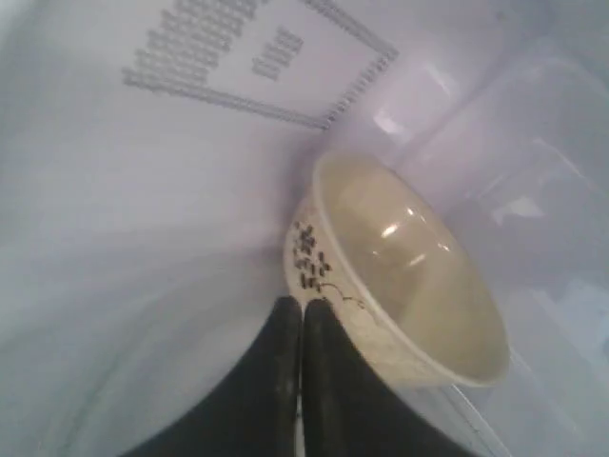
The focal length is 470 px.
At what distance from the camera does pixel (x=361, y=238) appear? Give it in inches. I'd say 12.0 in.
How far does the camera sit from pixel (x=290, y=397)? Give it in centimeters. Roughly 7.4 cm from the viewpoint.
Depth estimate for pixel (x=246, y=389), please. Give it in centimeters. Around 7.6 cm.
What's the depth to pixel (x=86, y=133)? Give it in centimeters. It's 14.0 cm away.
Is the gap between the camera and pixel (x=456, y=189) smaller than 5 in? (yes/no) no
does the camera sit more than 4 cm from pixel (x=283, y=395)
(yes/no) yes
